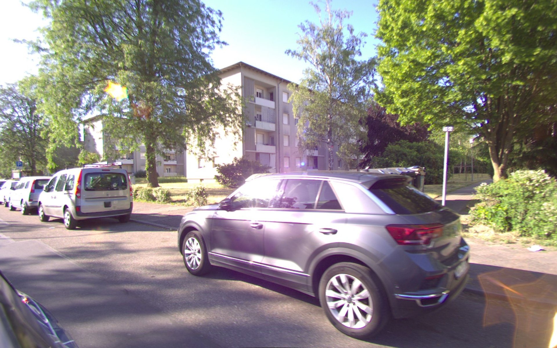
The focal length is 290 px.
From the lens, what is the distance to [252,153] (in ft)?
109

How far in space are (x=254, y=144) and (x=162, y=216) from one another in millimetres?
23873

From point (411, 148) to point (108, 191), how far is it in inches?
917

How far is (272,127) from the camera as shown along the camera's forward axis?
36045 millimetres

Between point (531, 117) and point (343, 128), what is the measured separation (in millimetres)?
17972

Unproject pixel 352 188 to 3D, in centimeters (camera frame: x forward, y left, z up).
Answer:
(283, -77, -15)

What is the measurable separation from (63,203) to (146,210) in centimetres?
324

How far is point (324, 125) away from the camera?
26553mm

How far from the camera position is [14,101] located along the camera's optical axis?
44.6 metres

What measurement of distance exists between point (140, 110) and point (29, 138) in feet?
138

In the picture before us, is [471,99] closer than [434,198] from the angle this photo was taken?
No

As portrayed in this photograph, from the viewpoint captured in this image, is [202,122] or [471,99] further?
[202,122]

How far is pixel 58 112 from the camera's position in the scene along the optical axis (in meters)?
17.7

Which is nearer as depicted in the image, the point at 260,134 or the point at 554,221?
the point at 554,221

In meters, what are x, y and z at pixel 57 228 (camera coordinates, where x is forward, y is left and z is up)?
(8.41, 6.29, -1.56)

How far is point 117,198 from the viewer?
8.99m

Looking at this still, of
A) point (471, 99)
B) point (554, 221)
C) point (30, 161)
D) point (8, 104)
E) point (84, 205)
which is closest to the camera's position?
point (554, 221)

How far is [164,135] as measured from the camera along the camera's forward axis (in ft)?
61.3

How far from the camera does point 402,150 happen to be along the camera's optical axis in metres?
24.4

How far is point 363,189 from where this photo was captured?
9.07 ft

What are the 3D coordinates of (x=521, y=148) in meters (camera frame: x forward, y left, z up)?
(8.97, -7.66, 0.73)

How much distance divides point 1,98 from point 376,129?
2300 inches

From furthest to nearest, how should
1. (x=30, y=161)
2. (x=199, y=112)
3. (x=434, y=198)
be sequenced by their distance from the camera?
(x=30, y=161), (x=199, y=112), (x=434, y=198)
